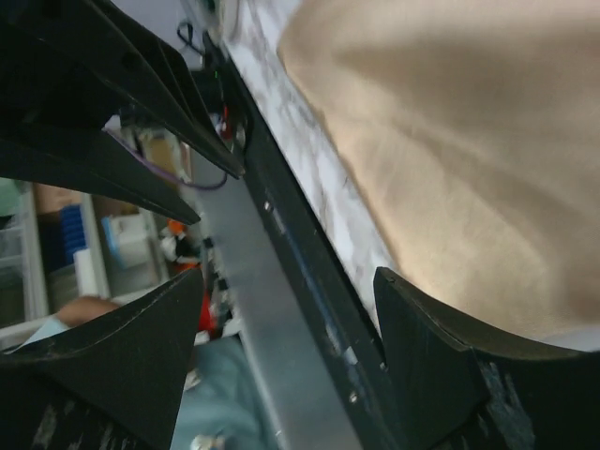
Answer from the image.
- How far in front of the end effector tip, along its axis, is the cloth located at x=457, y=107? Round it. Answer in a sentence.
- The remaining forward travel before the fingers are even with the cloth located at x=457, y=107 is 8 cm.
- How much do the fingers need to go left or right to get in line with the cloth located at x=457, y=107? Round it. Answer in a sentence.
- The lateral move that lines the hand up with the cloth located at x=457, y=107 is 8 cm to the right.
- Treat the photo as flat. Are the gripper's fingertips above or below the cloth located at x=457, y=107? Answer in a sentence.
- The gripper's fingertips appear below the cloth located at x=457, y=107 in the photo.
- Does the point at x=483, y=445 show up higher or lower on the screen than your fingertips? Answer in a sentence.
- The point at x=483, y=445 is lower in the photo.
